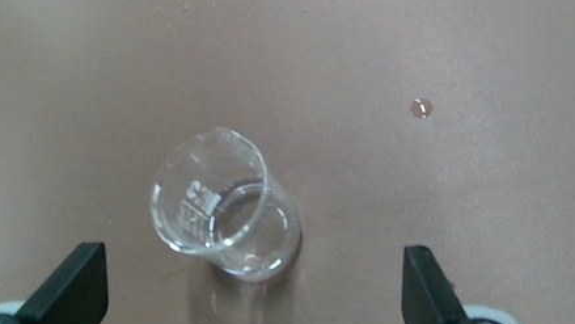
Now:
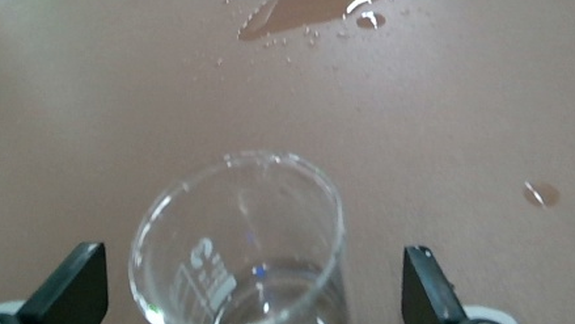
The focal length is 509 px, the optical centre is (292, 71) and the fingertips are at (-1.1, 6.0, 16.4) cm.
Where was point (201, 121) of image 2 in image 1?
[181, 68]
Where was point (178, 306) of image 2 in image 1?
[185, 224]
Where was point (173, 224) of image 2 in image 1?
[171, 181]
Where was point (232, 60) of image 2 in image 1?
[197, 4]
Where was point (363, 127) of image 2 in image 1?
[303, 63]
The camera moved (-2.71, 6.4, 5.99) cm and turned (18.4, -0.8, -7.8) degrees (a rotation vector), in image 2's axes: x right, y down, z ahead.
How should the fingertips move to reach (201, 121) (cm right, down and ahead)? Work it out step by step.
Same point in image 1: (181, 68)
Lens distortion: small
Corrected for the turn = (181, 68) rotated by (-18.4, 0.8, 7.8) degrees = (173, 220)
Parallax in y = 220 - 121 = 99 px
Pixels from centre = 220 - 71 = 149 px
Depth = (focal length * move down - pixels from centre * move ahead) / parallax = (509 * 6.4 - 149 * 5.99) / 99 = (3257.6 - 892.51) / 99 = 2365.09 / 99 = 23.9 cm
Right of the camera = (x - centre x) * depth / focal length = (201 - 292) * 23.9 / 509 = -4.3 cm
Down from the camera = (y - centre y) * depth / focal length = (121 - 71) * 23.9 / 509 = 2.3 cm
Offset = (right, down, depth) - fingertips = (-4.3, 2.3, 23.9) - (-1.1, 6.0, 16.4) = (-3.2, -3.7, 7.5) cm
Between the fingers? no
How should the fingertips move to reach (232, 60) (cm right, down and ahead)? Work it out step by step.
Same point in image 1: (197, 4)
Lens distortion: small
Corrected for the turn = (197, 4) rotated by (-18.4, 0.8, 7.8) degrees = (203, 156)
Parallax in y = 156 - 60 = 96 px
Pixels from centre = 156 - 71 = 85 px
Depth = (focal length * move down - pixels from centre * move ahead) / parallax = (509 * 6.4 - 85 * 5.99) / 96 = (3257.6 - 509.15) / 96 = 2748.45 / 96 = 28.6 cm
Right of the camera = (x - centre x) * depth / focal length = (232 - 292) * 28.6 / 509 = -3.4 cm
Down from the camera = (y - centre y) * depth / focal length = (60 - 71) * 28.6 / 509 = -0.6 cm
Offset = (right, down, depth) - fingertips = (-3.4, -0.6, 28.6) - (-1.1, 6.0, 16.4) = (-2.3, -6.6, 12.2) cm
Between the fingers? no
